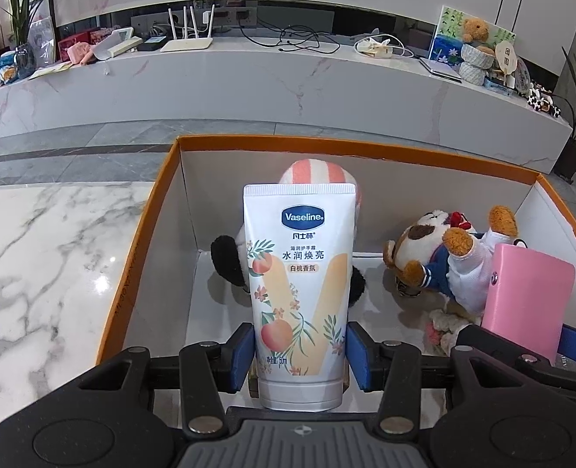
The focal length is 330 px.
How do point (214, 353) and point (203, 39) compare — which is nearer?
point (214, 353)

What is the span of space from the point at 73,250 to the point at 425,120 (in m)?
1.240

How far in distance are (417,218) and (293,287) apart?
0.150m

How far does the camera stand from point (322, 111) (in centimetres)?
117.3

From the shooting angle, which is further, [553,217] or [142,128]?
[142,128]

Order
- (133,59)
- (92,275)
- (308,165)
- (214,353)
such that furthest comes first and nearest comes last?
1. (133,59)
2. (92,275)
3. (308,165)
4. (214,353)

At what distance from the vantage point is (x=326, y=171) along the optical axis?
0.540 ft

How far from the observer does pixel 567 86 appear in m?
0.983

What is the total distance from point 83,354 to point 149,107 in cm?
120.2

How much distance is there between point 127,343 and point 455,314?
0.620ft

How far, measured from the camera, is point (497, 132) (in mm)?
1114

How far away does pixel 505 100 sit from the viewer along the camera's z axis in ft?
3.317

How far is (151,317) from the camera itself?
147 millimetres

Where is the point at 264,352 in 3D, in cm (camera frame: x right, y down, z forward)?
(-1.0, 4.6, 12.1)

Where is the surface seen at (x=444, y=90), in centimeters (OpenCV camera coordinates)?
(57.4, -55.2, 104.0)

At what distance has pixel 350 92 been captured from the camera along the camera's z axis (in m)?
1.110

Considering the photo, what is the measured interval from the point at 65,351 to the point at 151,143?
3.457ft

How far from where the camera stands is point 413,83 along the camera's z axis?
1.045 m

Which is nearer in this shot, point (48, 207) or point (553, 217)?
point (553, 217)

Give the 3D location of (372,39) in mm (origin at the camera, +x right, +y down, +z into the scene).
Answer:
(315, -770, 1089)

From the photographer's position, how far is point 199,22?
106.4 cm

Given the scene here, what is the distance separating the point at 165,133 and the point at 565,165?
1.806 metres

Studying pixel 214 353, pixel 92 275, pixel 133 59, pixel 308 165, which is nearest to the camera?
pixel 214 353
